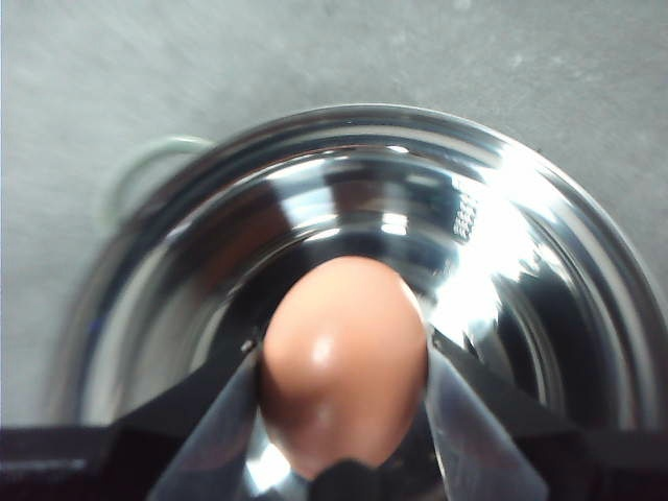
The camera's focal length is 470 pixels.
Question: Is the camera closer to the egg at (342, 361) than to the spot at (15, 451)?
Answer: nope

Question: Pick the nearer of the spot at (340, 80) and the spot at (562, 395).
Answer: spot at (562, 395)

Question: What is the distance between the camera and the spot at (559, 25)? In millimetres, please. Roughly is fine.
Answer: 397

Question: What's the as-the-crow-flies distance from the spot at (15, 451) to the egg at (342, 361)? In millimetres, please. Roughly is fine.
Answer: 63

Question: How much distance separates the camera from the spot at (422, 344)? In millimetres, please. Roughly is fine.
Answer: 117

Question: Give me the depth of the spot at (335, 85). In millimetres, please. Roughly is fine.
Answer: 393

